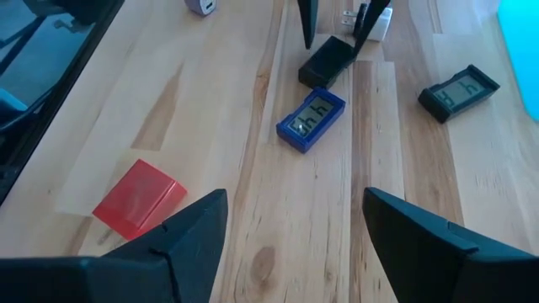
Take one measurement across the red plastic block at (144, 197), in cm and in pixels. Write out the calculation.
True size ≈ 5.6 cm
Edges: (115, 231), (165, 174)
Size in pixels = √((165 - 115)² + (231 - 174)²) = 76 px
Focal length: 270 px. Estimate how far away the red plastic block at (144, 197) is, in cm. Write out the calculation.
Distance = focal length · true size / size in pixels = 270 · 5.6 / 76 = 19.9 cm
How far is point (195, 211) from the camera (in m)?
0.082
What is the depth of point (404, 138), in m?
0.252
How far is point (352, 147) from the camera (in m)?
0.252
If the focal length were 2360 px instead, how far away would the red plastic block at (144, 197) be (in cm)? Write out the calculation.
Distance = focal length · true size / size in pixels = 2360 · 5.6 / 76 = 173.9 cm
